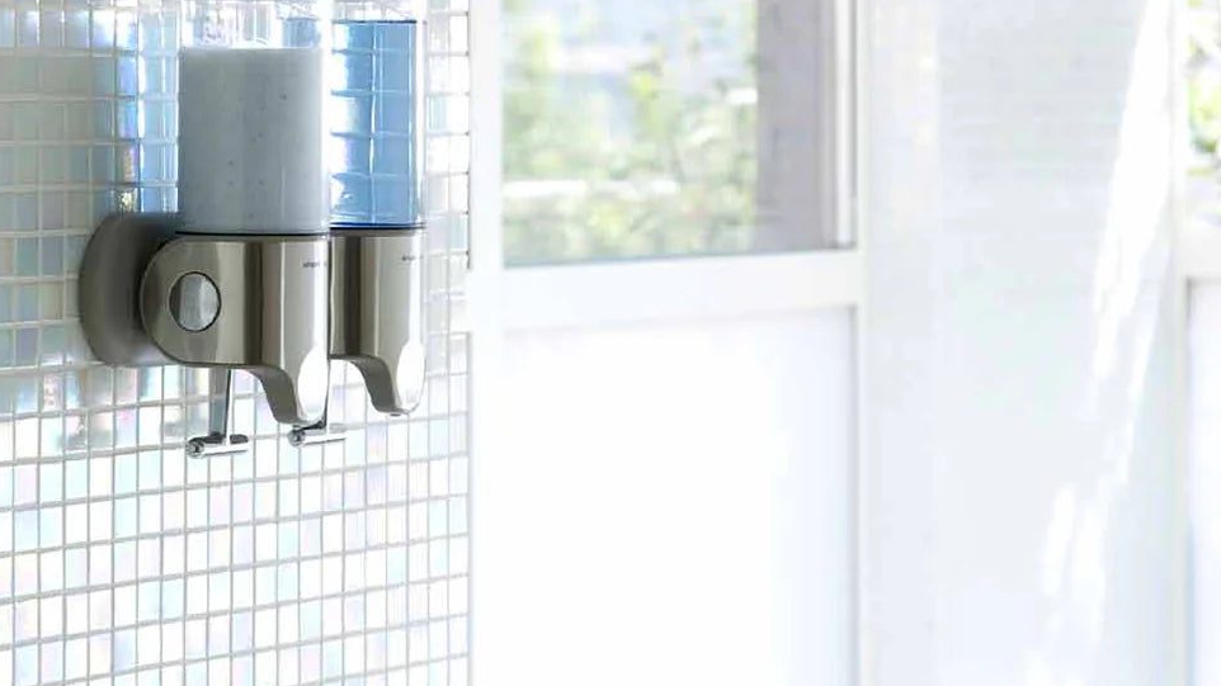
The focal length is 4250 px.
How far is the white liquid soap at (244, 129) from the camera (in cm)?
206.9
